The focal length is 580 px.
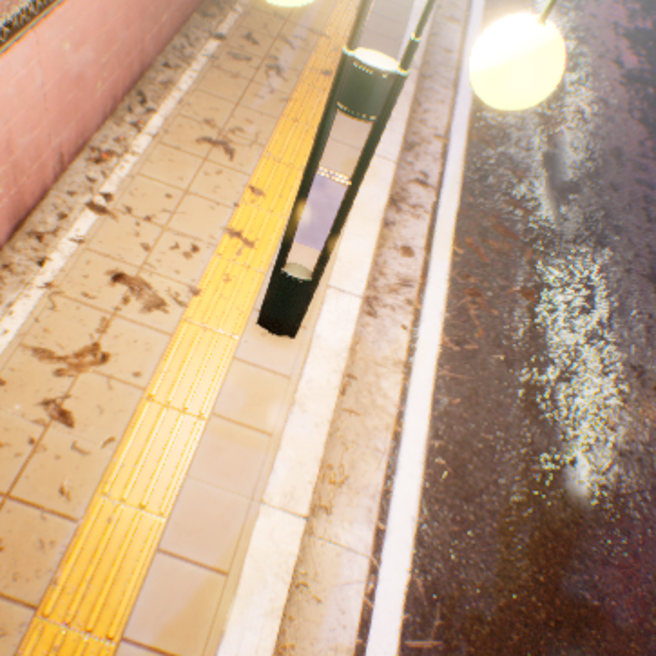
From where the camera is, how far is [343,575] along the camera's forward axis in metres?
2.85

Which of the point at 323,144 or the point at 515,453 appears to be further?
the point at 515,453

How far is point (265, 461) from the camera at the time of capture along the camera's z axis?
2.83 metres

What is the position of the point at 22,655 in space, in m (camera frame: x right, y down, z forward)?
(-1.14, 1.21, 2.15)

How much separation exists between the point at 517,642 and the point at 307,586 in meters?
1.06

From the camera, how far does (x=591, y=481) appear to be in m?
3.55

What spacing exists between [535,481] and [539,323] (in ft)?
3.87

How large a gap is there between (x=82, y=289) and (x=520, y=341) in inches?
110

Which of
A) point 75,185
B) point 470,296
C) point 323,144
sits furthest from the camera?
point 470,296

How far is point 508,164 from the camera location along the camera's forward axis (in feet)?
16.8

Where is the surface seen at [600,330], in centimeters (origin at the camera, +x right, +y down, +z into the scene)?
(193, 1, 427)

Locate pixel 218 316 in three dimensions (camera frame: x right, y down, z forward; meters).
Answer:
(-0.62, -0.07, 3.19)

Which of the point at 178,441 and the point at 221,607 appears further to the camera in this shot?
the point at 178,441

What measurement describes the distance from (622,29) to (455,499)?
6920mm

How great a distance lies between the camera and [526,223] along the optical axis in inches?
186

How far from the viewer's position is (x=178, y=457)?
272 cm

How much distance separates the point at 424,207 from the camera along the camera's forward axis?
14.7 feet

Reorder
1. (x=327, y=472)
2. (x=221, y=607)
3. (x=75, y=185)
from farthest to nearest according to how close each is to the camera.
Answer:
(x=75, y=185) > (x=327, y=472) > (x=221, y=607)

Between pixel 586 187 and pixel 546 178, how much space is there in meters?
0.39

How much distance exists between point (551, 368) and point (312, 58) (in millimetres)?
3135

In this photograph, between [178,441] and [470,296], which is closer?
[178,441]

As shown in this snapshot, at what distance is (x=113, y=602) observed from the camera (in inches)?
91.9

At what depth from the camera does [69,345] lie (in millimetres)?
2860
